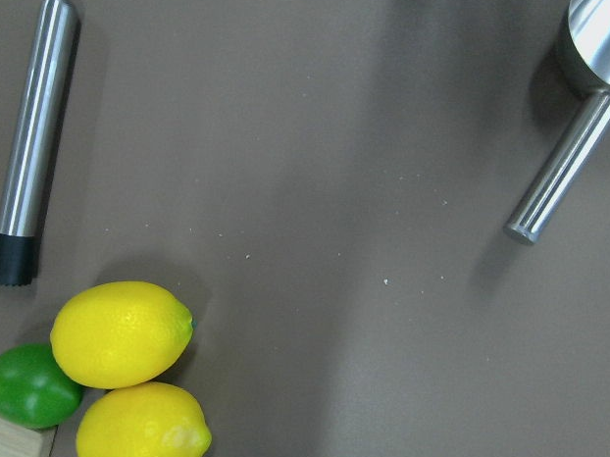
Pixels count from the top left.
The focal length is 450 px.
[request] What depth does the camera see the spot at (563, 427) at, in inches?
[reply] 11.5
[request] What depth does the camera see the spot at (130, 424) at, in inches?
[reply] 10.6
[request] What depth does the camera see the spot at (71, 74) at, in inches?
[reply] 13.3
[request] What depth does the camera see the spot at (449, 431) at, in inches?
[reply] 11.9
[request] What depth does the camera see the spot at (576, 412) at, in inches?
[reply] 11.5
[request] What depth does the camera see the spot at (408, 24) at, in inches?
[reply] 12.0
